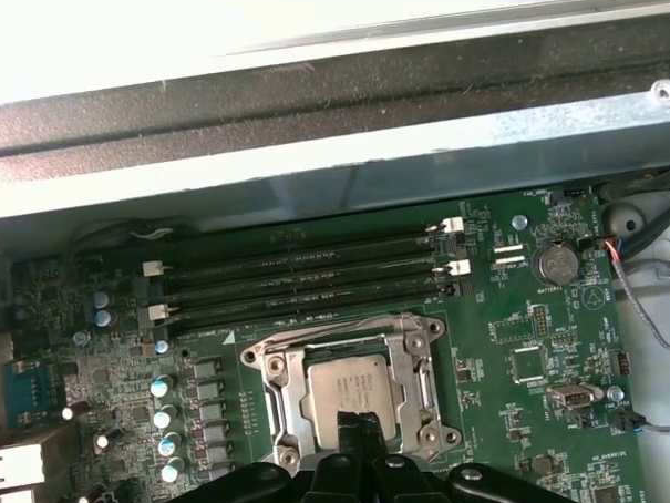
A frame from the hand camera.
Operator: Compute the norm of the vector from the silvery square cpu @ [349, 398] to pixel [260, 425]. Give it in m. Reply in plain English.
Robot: A straight line from the silvery square cpu @ [349, 398] to pixel [260, 425] would be 0.047 m long.
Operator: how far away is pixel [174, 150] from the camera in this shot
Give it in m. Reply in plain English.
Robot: From where the picture was taken, pixel [174, 150] is about 0.073 m away.
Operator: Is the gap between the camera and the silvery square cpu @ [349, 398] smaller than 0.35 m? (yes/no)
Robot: yes
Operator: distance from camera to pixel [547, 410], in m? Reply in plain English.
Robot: The depth at pixel [547, 410] is 0.223 m.
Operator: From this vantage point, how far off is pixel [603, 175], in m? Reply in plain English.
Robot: The distance from the camera to pixel [603, 175] is 0.221 m.
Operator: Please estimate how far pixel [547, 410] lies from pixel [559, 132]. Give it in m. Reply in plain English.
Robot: Between pixel [547, 410] and pixel [559, 132], the distance is 0.192 m.
